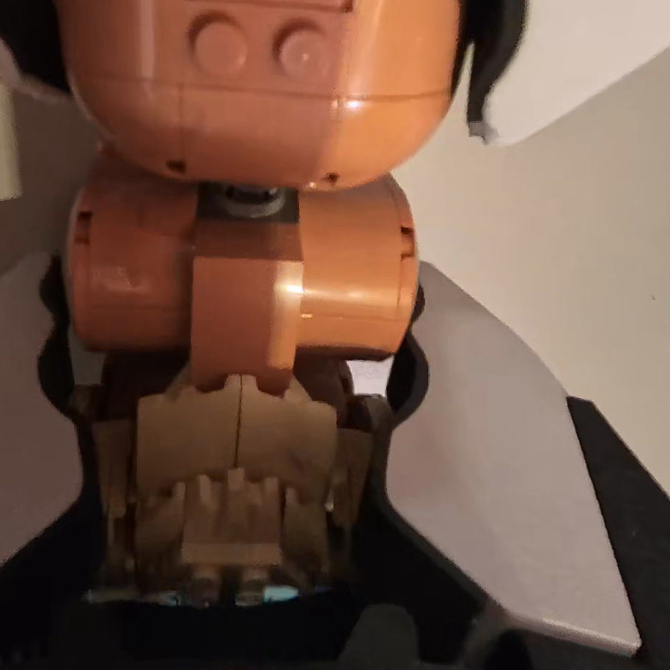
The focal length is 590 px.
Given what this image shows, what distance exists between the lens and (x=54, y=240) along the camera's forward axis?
145 millimetres

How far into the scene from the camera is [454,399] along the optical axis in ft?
0.308

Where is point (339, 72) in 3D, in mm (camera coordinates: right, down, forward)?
(0, -26, 57)

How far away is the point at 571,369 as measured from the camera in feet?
0.636

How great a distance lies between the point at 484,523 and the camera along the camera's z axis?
7.6 cm

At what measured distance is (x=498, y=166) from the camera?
160mm

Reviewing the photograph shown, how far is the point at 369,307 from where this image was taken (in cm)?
9.1

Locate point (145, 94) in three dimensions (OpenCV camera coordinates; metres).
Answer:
(-0.020, -0.025, 0.058)

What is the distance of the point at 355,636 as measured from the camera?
62mm

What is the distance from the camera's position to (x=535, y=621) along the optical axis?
6.8 cm

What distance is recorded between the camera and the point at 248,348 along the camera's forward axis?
3.43 inches
